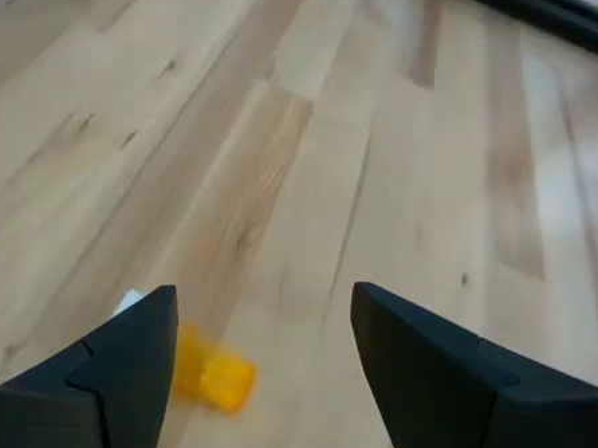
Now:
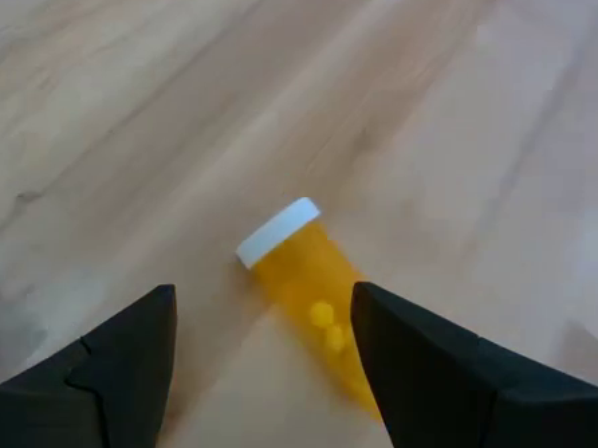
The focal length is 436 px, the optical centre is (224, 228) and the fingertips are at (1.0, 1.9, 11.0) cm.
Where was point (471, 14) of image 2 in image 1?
[296, 131]
